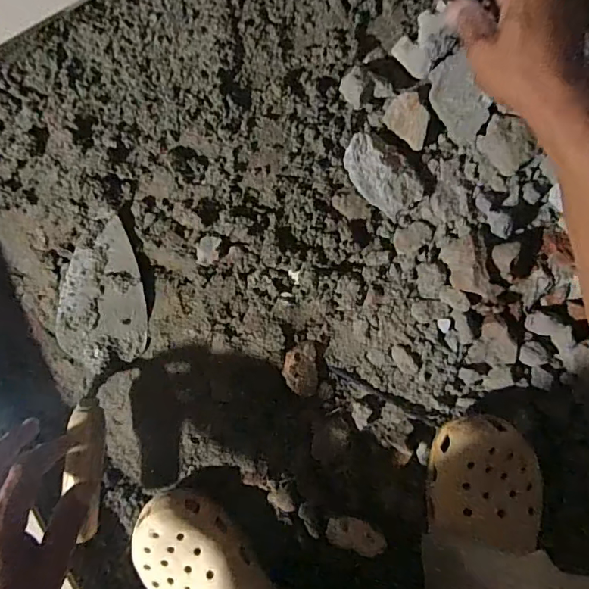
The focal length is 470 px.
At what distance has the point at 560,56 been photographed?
31.5 centimetres

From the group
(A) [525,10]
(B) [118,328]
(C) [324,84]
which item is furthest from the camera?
(B) [118,328]

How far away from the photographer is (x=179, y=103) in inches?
17.48

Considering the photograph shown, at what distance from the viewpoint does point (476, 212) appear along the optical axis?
465mm

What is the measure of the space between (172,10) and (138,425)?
0.411m

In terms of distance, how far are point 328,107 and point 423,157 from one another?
0.105 m

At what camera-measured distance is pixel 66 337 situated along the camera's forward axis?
477mm

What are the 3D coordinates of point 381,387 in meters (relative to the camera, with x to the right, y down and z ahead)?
(0.090, 0.096, 0.485)

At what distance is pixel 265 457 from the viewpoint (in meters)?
0.492

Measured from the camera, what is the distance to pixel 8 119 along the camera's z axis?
17.96 inches

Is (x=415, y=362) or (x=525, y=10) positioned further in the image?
(x=415, y=362)

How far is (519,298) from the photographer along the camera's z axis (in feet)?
1.563

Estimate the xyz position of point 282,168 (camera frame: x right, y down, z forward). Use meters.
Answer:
(-0.011, -0.122, 0.454)

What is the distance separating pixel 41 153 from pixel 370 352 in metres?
0.391

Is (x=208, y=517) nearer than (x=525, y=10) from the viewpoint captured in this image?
No

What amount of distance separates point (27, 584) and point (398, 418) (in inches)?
13.70

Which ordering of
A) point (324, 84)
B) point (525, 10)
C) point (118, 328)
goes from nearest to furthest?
point (525, 10) < point (324, 84) < point (118, 328)

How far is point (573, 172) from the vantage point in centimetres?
32.0

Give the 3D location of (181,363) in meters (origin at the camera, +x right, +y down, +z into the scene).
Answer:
(-0.119, 0.072, 0.490)

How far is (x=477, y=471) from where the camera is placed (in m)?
0.442

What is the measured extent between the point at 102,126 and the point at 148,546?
0.412 m

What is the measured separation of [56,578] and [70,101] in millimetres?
415
